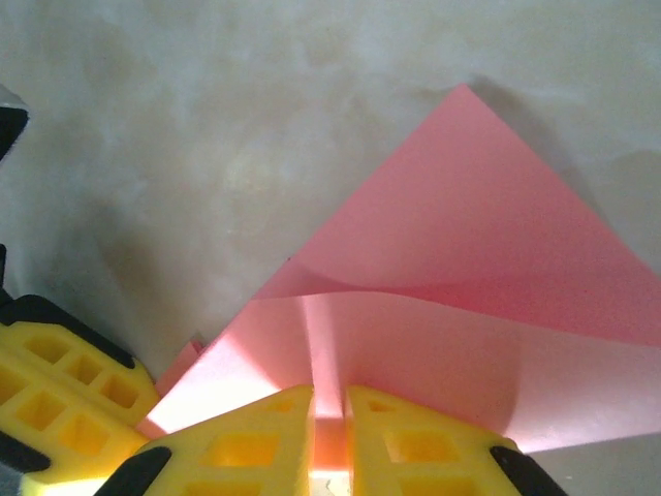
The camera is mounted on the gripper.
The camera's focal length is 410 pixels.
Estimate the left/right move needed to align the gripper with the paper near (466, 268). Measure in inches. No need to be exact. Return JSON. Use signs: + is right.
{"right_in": 1}
